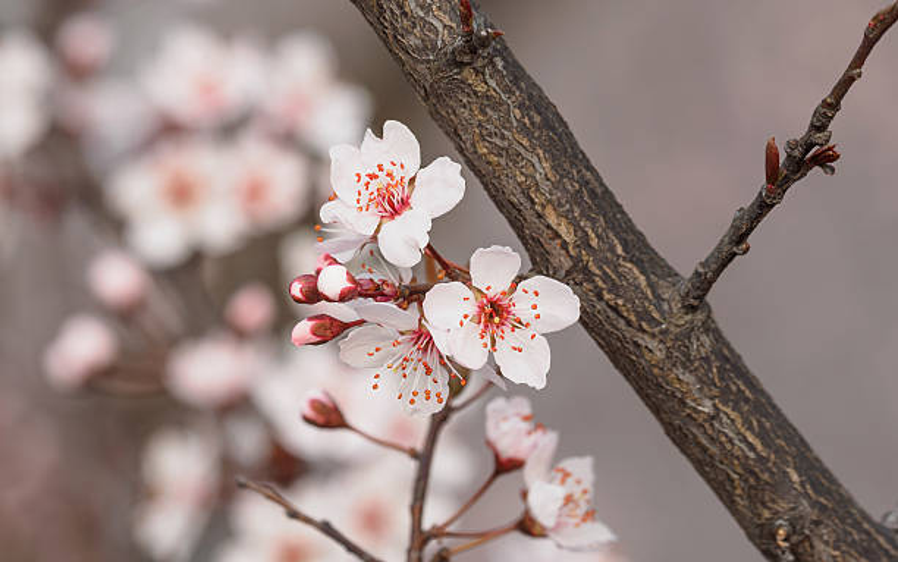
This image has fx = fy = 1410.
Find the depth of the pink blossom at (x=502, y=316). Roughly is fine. 0.22 m.
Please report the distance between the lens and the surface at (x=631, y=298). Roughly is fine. 0.22 m.
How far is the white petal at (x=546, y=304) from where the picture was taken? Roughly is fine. 0.21 m.
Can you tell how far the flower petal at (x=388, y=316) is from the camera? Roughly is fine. 0.21 m.
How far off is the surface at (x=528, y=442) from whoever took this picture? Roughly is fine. 0.26 m.
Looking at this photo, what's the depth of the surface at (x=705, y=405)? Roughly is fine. 0.23 m.
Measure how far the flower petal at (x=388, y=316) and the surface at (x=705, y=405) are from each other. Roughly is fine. 0.05 m.
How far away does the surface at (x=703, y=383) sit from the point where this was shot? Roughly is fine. 0.23 m.
